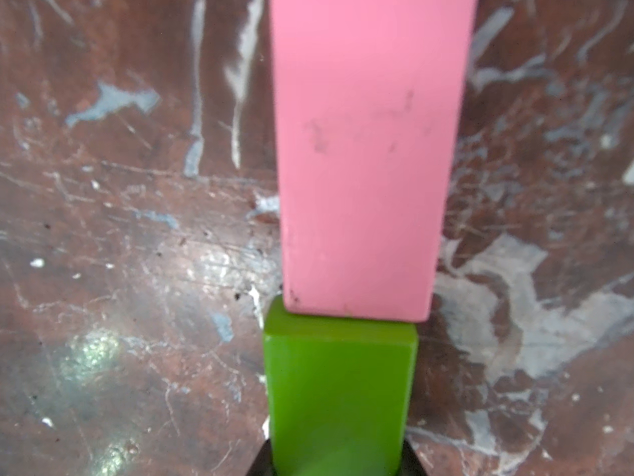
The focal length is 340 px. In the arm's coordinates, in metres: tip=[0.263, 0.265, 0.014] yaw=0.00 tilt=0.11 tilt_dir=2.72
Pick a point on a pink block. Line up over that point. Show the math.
Pink block: at (367, 139)
Going straight down, the gripper lands at: (335, 451)
Error right in the picture ≈ 0.006 m
Error up in the picture ≈ 0.079 m
Picture right, in the arm's axes = (cos(yaw), sin(yaw)) = (cos(0.00), sin(0.00)) = (1.000, 0.000)
Picture up, in the arm's axes = (-sin(yaw), cos(yaw)) = (0.000, 1.000)
Move = error right × picture right + error up × picture up = 0.006 × (1.000, 0.000) + 0.079 × (0.000, 1.000) = (0.006, 0.079) m
Goal = tip + move = (0.263, 0.265) + (0.006, 0.079) = (0.269, 0.344) m
Length of the move = √(0.006² + 0.079²) = 0.079 m
Lined up before the move (within 0.02 m)? 0.079 ≥ 0.02, so no
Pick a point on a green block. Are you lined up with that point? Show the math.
Green block: at (337, 399)
Going straight down, the gripper lands at: (335, 451)
Error right in the picture ≈ 0.002 m
Error up in the picture ≈ 0.031 m
Picture right, in the arm's axes = (cos(yaw), sin(yaw)) = (cos(0.00), sin(0.00)) = (1.000, 0.000)
Picture up, in the arm's axes = (-sin(yaw), cos(yaw)) = (0.000, 1.000)
Move = error right × picture right + error up × picture up = 0.002 × (1.000, 0.000) + 0.031 × (0.000, 1.000) = (0.002, 0.031) m
Goal = tip + move = (0.263, 0.265) + (0.002, 0.031) = (0.265, 0.296) m
Length of the move = √(0.002² + 0.031²) = 0.031 m
Lined up (within 0.02 m)? 0.031 ≥ 0.02, so no
